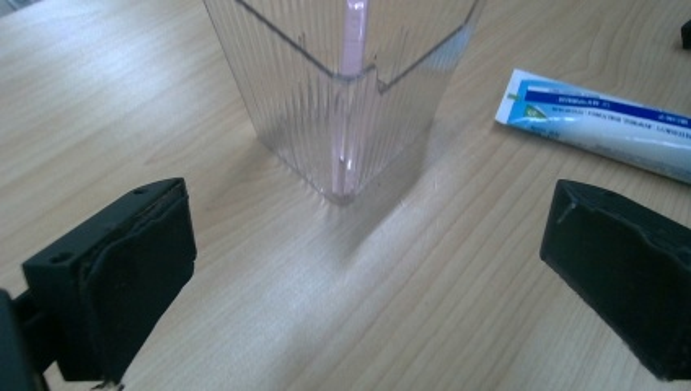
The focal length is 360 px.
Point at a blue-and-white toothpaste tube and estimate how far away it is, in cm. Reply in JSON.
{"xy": [639, 134], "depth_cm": 21.6}
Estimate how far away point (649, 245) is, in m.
0.06
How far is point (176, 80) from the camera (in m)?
0.26
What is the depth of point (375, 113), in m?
0.15
